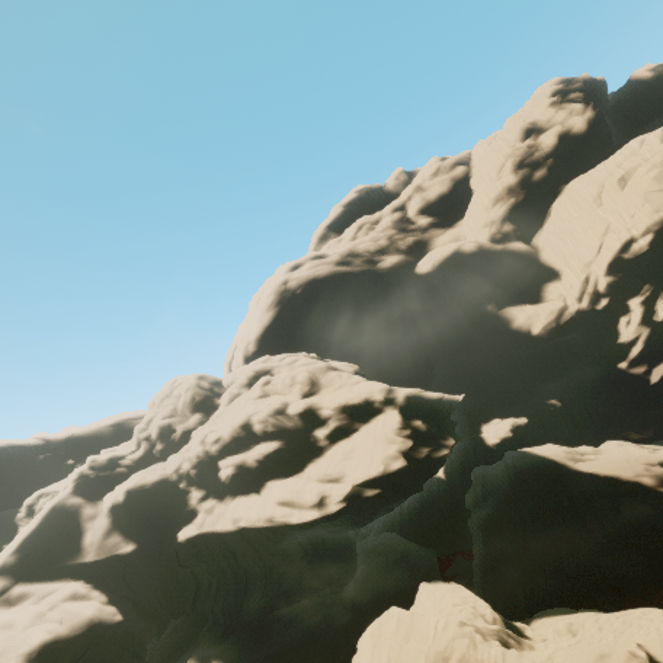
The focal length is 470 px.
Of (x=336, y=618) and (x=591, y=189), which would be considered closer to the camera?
(x=336, y=618)

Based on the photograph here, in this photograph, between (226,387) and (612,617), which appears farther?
(226,387)

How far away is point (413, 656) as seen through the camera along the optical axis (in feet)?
53.7

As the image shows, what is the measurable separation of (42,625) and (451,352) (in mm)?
58863

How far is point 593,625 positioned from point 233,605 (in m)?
23.9

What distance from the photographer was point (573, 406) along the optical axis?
57.7 meters

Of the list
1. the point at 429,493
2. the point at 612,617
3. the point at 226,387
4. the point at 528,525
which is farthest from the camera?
the point at 429,493

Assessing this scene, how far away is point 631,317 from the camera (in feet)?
192

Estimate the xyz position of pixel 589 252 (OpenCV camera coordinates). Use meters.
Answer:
(36.22, -11.02, 62.62)

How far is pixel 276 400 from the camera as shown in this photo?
39152mm

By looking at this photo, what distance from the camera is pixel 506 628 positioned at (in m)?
18.2

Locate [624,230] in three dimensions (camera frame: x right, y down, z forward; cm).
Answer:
(3849, -1318, 5833)

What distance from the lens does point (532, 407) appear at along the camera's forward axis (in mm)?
59406

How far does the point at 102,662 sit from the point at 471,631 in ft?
82.5

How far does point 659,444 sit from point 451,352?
31.0 metres

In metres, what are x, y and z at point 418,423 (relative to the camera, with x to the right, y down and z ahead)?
(5.91, 6.26, 30.93)

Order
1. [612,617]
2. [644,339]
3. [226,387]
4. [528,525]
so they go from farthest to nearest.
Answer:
[644,339], [226,387], [528,525], [612,617]

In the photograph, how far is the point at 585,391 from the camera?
57692mm

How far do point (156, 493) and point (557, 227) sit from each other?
218 feet

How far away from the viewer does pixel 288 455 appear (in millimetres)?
34527

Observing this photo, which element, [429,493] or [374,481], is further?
[429,493]

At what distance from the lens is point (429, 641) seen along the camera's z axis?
1683 cm

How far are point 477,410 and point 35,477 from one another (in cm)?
5876
